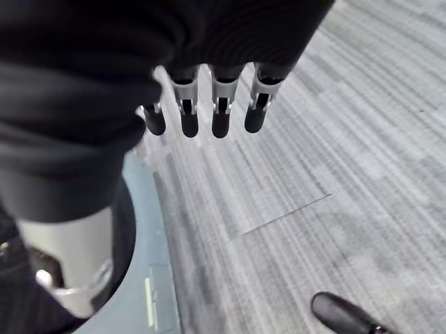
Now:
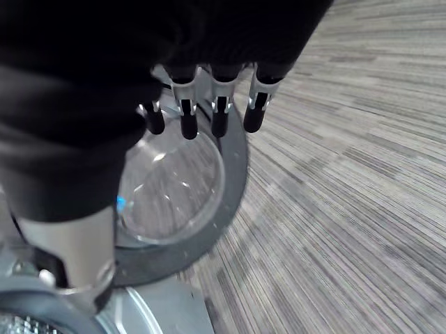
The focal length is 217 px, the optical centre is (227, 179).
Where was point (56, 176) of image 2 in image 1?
[132, 94]
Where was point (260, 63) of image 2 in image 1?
on the gripper
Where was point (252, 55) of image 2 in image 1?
on the gripper
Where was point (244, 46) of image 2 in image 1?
on the gripper
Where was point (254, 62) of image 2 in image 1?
on the gripper
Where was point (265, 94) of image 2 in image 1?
on the gripper
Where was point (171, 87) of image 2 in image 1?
on the gripper
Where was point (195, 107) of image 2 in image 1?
on the gripper
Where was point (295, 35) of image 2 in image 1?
on the gripper
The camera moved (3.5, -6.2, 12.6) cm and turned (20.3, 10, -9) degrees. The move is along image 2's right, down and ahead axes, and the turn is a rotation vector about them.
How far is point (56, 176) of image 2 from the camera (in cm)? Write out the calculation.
Same point in image 1: (132, 94)
Lens distortion: small
Corrected for the turn = (132, 94) rotated by (-20.3, -10, 9) degrees = (102, 155)
Shift in x = 102 − 56 = 46 px
Pixels from centre = 102 − 227 = -125 px
Depth = (focal length × move right − pixels from centre × move ahead) / shift = (217 × 3.5 − (-125) × 12.6) / 46 = (759.5 − (-1575)) / 46 = 2334.5 / 46 = 50.8 cm
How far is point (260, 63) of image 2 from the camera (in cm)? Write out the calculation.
Same point in image 1: it moves with the camera, so can't triangulate
Depth by eye ≈ 7.5 cm
